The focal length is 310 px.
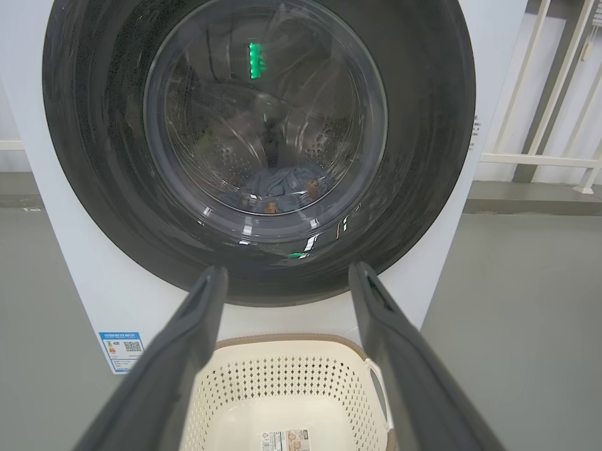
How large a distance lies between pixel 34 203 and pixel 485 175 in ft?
5.934

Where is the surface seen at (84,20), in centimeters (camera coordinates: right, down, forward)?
(-20.5, -19.5, 27.0)

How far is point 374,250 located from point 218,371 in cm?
32.7

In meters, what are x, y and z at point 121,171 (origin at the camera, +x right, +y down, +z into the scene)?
(-0.214, -0.064, 0.357)

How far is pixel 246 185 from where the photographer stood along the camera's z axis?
43.5 cm

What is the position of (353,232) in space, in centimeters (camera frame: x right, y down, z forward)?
(7.2, 0.9, 42.5)

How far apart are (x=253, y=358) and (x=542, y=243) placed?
111.5 cm

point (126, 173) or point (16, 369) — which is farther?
point (16, 369)

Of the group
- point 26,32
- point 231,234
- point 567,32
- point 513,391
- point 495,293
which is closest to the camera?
point 26,32

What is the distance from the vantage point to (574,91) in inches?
48.10

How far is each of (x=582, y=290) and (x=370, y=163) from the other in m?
0.895

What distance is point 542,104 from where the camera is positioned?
4.069 ft

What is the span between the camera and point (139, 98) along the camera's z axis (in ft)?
1.103

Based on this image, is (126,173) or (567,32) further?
(567,32)

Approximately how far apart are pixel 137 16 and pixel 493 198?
1.354 meters

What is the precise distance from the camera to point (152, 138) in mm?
368

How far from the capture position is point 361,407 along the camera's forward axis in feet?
1.566

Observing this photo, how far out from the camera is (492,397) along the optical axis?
1.868 ft

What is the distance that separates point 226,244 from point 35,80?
284 mm

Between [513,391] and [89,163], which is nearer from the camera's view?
[89,163]

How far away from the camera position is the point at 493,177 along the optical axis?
1.427 m

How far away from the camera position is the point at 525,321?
747 mm

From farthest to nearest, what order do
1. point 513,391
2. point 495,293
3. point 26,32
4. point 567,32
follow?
point 567,32
point 495,293
point 513,391
point 26,32
